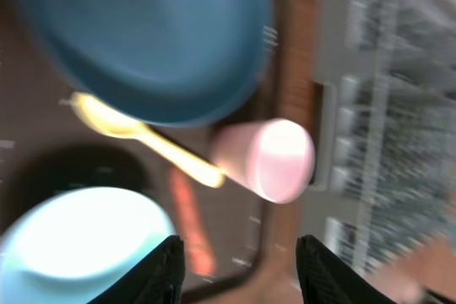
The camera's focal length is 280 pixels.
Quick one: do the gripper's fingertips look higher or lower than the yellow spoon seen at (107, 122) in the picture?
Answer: Lower.
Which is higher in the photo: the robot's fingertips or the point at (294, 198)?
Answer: The point at (294, 198).
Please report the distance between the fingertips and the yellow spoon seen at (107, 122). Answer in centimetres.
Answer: 18cm.
